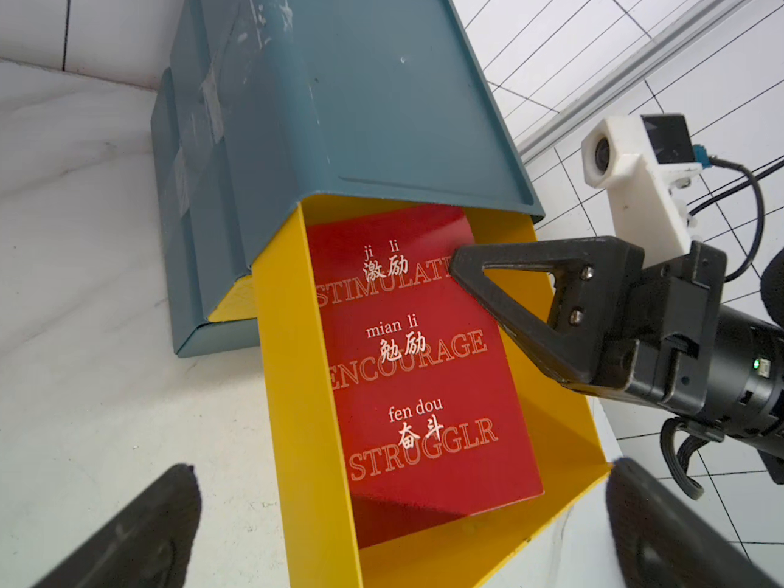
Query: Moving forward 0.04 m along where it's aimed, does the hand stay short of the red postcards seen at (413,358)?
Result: yes
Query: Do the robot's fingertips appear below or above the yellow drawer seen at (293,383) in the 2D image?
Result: below
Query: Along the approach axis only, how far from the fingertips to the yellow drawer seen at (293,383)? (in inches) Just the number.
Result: 2.5
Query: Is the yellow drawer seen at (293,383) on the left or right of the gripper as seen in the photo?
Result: left
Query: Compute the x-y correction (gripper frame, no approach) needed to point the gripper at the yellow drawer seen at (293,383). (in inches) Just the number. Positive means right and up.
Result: [-1.5, -1.4]
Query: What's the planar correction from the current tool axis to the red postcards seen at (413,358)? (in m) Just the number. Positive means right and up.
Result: [0.012, -0.049]
